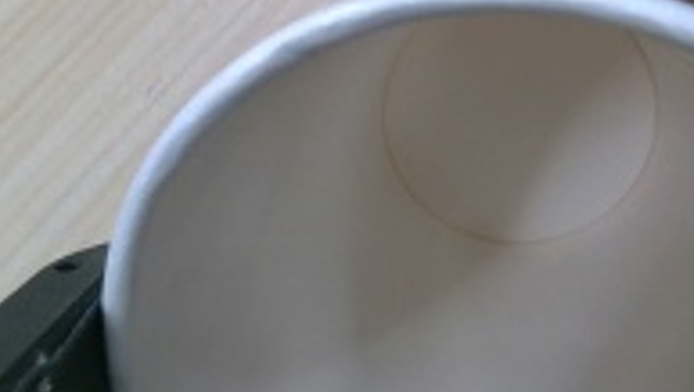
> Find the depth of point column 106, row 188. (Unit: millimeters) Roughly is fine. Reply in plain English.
The distance between the lens and point column 106, row 188 is 224mm.
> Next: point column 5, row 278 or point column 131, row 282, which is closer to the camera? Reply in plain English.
Weighing point column 5, row 278 against point column 131, row 282 for camera distance, the nearer is point column 131, row 282.
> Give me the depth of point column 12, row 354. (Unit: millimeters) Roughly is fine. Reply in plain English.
From the viewpoint of this photo, point column 12, row 354 is 70mm away.
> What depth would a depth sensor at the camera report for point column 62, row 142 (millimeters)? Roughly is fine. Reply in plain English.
The camera is separated from point column 62, row 142 by 227mm.
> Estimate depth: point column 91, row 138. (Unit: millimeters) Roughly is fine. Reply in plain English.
Point column 91, row 138 sits 226mm from the camera.
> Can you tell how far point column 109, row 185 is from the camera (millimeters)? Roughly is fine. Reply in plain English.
The z-distance from the camera to point column 109, row 185 is 224mm.
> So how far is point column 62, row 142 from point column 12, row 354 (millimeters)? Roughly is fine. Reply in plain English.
As the crow flies, point column 62, row 142 to point column 12, row 354 is 168mm.
